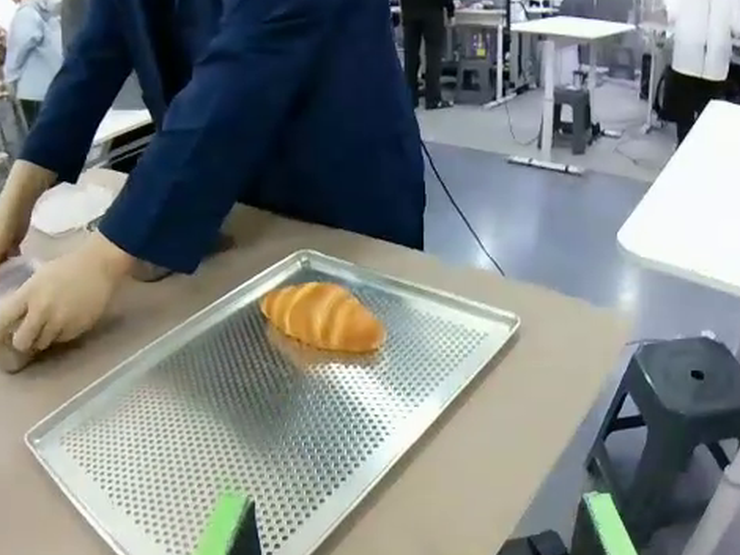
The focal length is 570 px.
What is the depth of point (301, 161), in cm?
72.9
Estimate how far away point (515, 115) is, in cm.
429.6
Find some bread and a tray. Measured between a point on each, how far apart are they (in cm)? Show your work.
Bread: at (321, 316), depth ≈ 53.4 cm
Tray: at (227, 404), depth ≈ 49.4 cm
Offset in the image plane ≈ 11.4 cm
Depth offset = 53.4 − 49.4 = 4.0 cm
Straight-line distance = √(offset in the image plane² + depth offset²) = √(11.4² + 4.0²) = 12.1 cm
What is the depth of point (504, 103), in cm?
459.4
